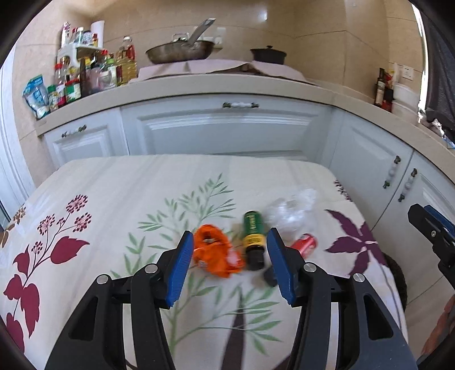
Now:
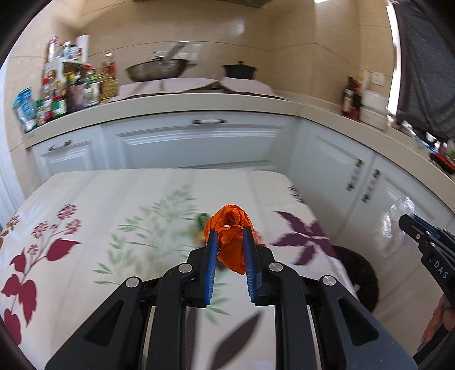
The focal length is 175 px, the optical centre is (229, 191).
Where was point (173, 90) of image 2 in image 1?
[200, 71]
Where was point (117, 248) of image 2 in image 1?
[135, 252]
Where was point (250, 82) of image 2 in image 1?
[280, 67]
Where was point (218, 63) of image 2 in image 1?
[244, 47]
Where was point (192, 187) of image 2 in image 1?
[227, 176]
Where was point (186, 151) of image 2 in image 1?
[215, 137]
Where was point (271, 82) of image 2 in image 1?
[301, 69]
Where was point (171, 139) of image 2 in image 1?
[198, 123]
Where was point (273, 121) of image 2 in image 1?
[307, 108]
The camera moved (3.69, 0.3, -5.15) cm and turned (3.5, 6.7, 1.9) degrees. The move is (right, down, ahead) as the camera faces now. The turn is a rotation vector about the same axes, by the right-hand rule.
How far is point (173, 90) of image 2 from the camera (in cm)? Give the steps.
In image 1: (200, 71)
Lens distortion: too large to triangulate
Depth: about 51.5 cm
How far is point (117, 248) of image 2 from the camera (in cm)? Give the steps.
In image 1: (135, 252)
Lens distortion: too large to triangulate
Depth: about 20.6 cm
